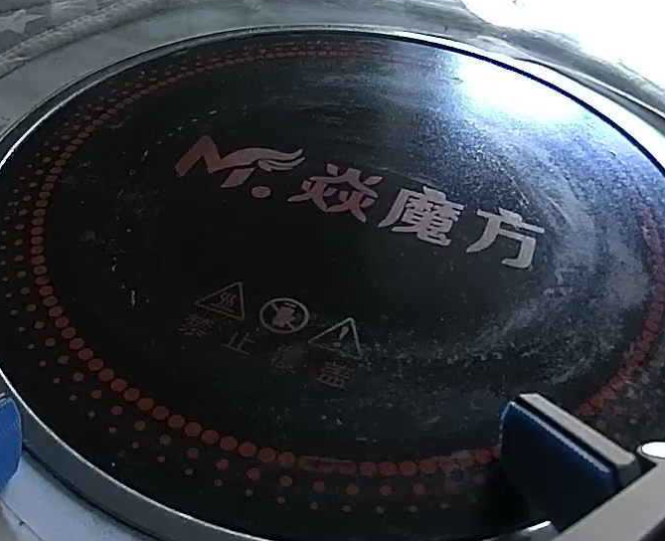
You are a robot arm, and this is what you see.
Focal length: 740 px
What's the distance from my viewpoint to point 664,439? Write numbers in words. Sixteen centimetres.
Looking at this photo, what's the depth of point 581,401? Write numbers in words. Seventeen centimetres.
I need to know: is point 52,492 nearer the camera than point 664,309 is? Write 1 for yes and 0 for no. 1
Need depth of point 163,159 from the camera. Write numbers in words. Twenty-three centimetres.
